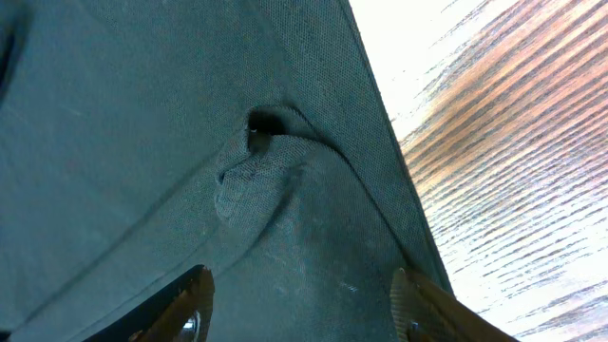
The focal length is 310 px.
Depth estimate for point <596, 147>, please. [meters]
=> around 0.105 m
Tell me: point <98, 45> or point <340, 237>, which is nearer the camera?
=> point <340, 237>
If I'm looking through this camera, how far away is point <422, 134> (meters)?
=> around 0.124 m
